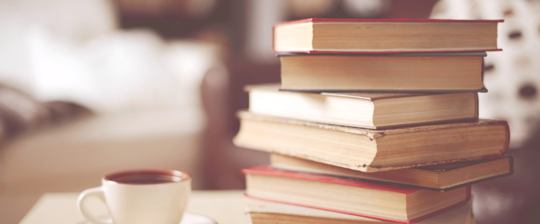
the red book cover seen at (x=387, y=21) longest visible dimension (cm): 18.9
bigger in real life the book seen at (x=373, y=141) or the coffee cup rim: book
